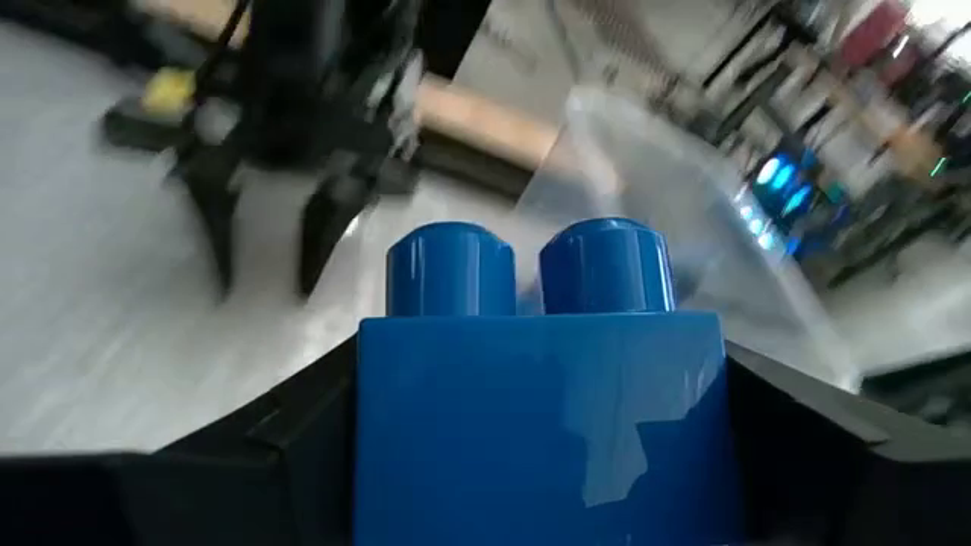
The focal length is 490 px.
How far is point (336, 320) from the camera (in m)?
0.341
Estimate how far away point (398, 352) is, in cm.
7.7
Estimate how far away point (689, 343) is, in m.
0.079
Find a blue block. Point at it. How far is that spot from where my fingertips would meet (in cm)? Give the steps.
Where the fingertips would meet: at (531, 357), depth ≈ 10.9 cm
Blue block: at (543, 439), depth ≈ 7.4 cm
Ahead = object depth − fingertip depth = 7.4 − 10.9 = -3.5 cm
Right of the fingertips ≈ -0.1 cm
Down from the fingertips ≈ 0.6 cm
Distance = √(ahead² + right² + down²) = √((-3.5)² + (-0.1)² + 0.6²) = 3.6 cm
